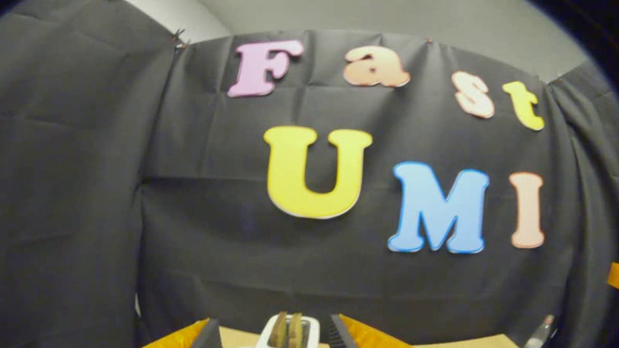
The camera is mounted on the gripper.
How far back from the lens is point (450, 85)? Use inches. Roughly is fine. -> 32 inches
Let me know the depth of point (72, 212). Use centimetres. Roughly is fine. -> 51 centimetres
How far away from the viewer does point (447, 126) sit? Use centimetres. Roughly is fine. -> 79 centimetres
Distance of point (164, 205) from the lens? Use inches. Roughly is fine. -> 32 inches
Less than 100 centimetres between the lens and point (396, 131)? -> yes
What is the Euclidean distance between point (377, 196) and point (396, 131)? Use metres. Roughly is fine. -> 0.27 metres
